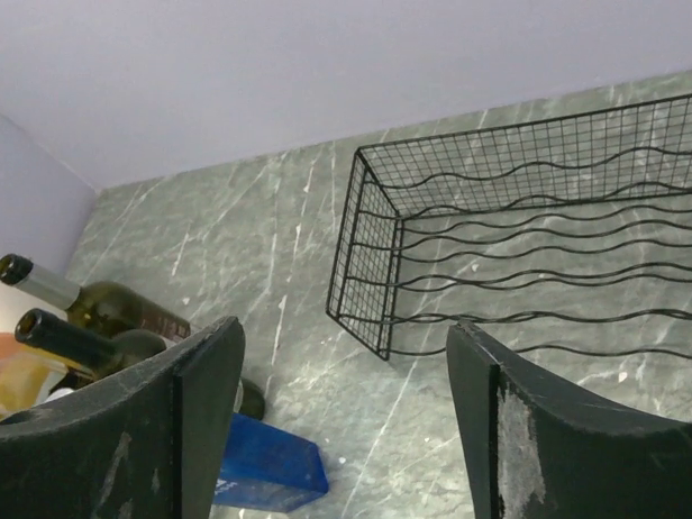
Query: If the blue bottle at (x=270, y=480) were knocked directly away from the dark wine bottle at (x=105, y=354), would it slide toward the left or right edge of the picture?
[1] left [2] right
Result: [2]
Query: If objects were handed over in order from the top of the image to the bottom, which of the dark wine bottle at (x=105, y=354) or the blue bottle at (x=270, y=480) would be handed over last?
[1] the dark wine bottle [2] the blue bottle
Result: [2]
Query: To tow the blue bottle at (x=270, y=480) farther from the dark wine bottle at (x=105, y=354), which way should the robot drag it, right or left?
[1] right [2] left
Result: [1]
